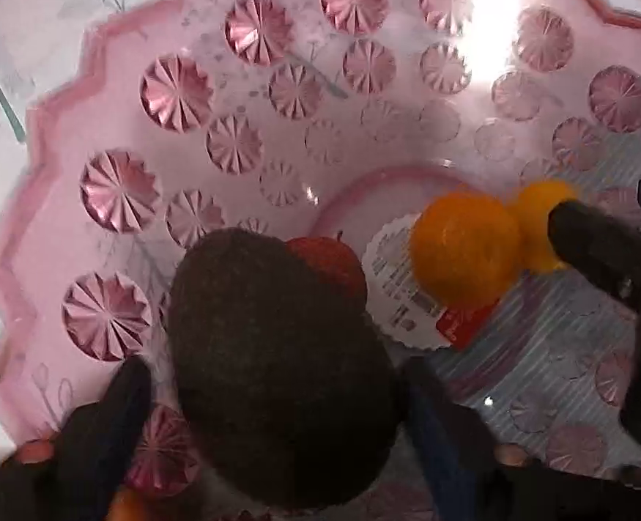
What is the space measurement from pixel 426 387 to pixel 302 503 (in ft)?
0.13

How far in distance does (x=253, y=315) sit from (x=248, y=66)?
117 mm

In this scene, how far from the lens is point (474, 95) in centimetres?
18.2

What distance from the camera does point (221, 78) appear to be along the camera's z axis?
160 mm

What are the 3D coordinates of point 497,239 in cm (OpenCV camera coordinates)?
(5.9, -0.7, 14.0)

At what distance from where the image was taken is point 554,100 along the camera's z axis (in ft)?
0.56

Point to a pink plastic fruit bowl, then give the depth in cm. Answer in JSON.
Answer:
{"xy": [198, 105], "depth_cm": 15.7}

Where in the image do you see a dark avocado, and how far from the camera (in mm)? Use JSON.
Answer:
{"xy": [280, 376], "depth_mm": 82}

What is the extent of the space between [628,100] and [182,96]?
0.19 metres

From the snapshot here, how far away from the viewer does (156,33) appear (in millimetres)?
141

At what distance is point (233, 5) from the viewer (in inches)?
6.02

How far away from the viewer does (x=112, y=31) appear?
13.1 cm

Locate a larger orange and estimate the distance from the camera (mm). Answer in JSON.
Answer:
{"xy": [461, 250], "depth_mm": 139}

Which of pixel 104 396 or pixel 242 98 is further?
pixel 242 98

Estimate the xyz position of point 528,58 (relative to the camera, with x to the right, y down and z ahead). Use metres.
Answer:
(0.094, -0.087, 0.169)

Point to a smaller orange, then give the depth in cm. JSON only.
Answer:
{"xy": [540, 208], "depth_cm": 14.9}

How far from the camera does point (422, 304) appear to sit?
16.7cm

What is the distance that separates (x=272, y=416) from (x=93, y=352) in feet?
0.23

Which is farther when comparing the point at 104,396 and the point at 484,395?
the point at 484,395

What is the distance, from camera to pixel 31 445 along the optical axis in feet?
0.23

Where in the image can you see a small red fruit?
(330, 261)

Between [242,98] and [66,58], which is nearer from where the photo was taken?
[242,98]
